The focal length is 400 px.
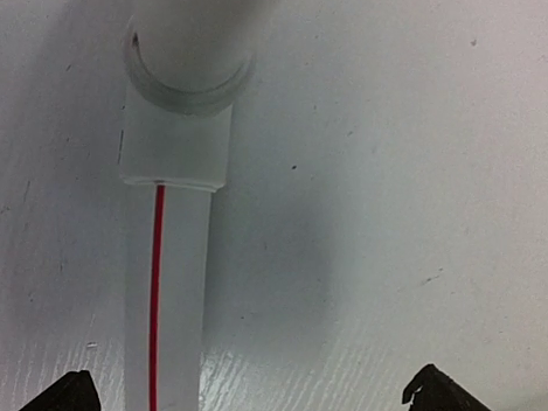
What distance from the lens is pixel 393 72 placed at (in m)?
0.158

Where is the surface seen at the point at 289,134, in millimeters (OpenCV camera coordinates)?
(6, -26, 147)

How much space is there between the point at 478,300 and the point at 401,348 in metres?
0.048

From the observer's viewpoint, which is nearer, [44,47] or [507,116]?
[44,47]

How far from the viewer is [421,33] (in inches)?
6.38

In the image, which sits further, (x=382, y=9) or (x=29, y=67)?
(x=382, y=9)

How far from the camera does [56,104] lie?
0.124 metres

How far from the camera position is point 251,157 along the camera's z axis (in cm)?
14.4

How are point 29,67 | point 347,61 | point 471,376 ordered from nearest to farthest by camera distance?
point 29,67 < point 347,61 < point 471,376

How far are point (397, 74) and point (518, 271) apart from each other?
12.1 centimetres

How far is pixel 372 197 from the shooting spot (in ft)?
0.515

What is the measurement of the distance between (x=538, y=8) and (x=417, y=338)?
20.5 cm

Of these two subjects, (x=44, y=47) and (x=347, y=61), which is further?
(x=347, y=61)

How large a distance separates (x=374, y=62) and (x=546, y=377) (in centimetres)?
21.9

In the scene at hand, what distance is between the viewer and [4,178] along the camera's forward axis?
0.120m

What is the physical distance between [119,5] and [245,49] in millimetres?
52

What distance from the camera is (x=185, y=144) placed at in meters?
0.136

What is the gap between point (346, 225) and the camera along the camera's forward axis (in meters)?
0.154

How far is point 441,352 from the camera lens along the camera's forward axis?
17.0 cm

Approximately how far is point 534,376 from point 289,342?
16.8 centimetres

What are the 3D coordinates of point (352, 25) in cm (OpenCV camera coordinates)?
(3.3, -7.5, 15.3)

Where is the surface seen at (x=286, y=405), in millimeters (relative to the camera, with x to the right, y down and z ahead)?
(6, 83, 151)

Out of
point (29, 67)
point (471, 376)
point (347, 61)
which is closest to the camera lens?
point (29, 67)
